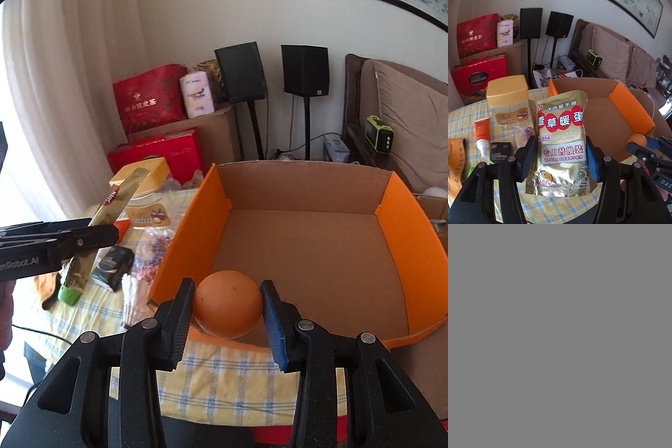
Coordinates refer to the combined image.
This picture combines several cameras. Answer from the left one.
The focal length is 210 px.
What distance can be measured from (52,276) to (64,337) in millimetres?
128

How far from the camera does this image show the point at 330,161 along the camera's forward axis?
816 millimetres

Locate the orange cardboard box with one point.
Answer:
[418, 242]

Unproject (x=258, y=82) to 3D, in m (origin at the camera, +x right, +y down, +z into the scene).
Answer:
(0.119, -0.491, 0.617)

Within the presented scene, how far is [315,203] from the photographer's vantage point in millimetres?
334

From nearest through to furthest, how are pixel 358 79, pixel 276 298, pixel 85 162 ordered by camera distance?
1. pixel 276 298
2. pixel 85 162
3. pixel 358 79

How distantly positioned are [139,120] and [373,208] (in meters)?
0.732

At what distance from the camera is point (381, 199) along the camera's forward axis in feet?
0.956

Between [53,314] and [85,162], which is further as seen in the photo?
[85,162]

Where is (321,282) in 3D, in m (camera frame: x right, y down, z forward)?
(0.127, 0.075, 0.247)

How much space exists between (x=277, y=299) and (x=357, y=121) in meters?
1.036

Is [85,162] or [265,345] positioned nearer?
[265,345]

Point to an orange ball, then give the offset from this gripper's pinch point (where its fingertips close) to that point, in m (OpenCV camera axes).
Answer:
[229, 303], offset (0.000, -0.001, -0.031)

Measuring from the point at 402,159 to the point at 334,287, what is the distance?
672 millimetres

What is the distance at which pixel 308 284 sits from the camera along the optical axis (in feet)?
0.816

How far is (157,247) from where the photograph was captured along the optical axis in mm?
316

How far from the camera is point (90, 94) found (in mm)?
496

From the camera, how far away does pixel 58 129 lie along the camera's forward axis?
409 mm

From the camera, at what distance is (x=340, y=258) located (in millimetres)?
266
